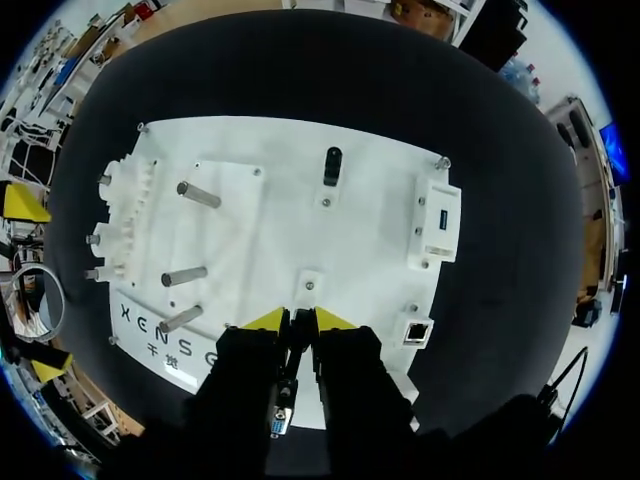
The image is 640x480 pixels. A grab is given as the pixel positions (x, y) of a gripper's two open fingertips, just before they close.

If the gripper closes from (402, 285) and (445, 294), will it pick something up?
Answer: No

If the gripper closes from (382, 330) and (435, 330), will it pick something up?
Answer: Yes

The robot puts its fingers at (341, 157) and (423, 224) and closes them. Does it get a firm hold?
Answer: No

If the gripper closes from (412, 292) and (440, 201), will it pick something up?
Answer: No

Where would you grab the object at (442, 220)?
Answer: [[397, 187], [460, 257]]

